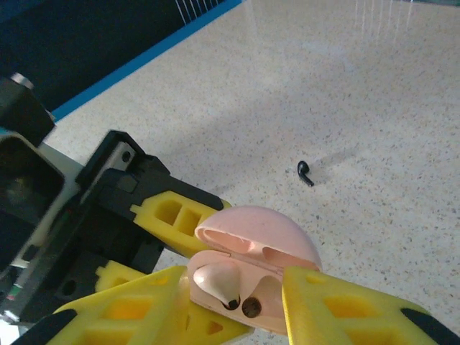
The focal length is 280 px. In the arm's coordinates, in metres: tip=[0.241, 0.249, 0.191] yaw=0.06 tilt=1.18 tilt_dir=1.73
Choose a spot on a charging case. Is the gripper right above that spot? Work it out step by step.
Charging case: pixel (260, 241)
Spot straight below the gripper: (241, 288)
Error right in the image ≈ 0.010 m
Error up in the image ≈ 0.010 m
Image right, in the arm's axes = (cos(yaw), sin(yaw)) = (cos(0.06), sin(0.06)) = (0.998, 0.060)
Image up, in the arm's axes = (-sin(yaw), cos(yaw)) = (-0.060, 0.998)
Move = error right × image right + error up × image up = 0.010 × (0.998, 0.060) + 0.010 × (-0.060, 0.998) = (0.009, 0.011) m
New position = tip + move = (0.241, 0.249) + (0.009, 0.011) = (0.250, 0.260) m
Length of the move = √(0.009² + 0.011²) = 0.014 m
Lined up (within 0.02 m)? 0.014 < 0.02, so yes
